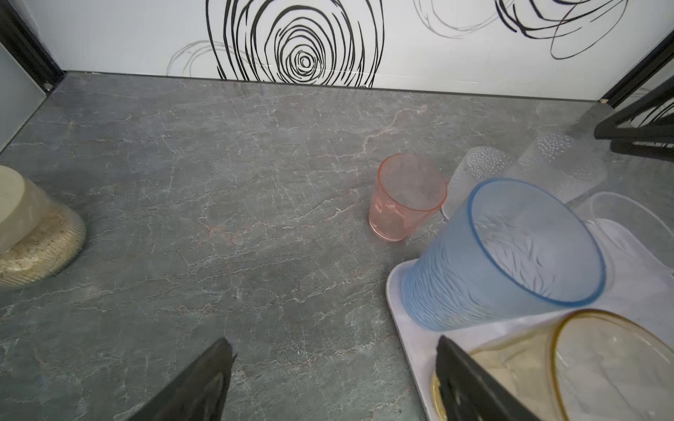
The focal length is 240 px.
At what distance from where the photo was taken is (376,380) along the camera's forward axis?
0.218 meters

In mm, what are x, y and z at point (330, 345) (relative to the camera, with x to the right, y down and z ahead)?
(-5, 119, 227)

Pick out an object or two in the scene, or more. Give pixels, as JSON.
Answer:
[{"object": "pink glass", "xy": [404, 196]}, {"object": "amber glass", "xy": [601, 364]}]

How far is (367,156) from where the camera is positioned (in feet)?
1.211

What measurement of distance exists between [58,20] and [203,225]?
16.71 inches

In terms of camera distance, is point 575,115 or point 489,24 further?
point 575,115

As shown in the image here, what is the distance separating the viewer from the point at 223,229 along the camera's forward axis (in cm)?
27.6

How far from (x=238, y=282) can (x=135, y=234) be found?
0.417 ft

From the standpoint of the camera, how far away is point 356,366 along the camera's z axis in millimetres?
221

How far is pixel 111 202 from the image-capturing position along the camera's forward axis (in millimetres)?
275

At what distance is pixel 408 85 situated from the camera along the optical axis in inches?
20.44

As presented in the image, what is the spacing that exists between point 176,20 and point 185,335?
0.460 metres

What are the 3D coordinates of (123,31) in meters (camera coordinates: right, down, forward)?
(-0.353, -0.284, 0.392)

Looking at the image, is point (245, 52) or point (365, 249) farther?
point (245, 52)

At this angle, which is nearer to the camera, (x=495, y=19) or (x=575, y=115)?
(x=495, y=19)

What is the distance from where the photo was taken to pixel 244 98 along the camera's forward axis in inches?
15.94

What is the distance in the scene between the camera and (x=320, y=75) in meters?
0.483

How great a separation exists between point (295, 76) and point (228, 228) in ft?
1.127
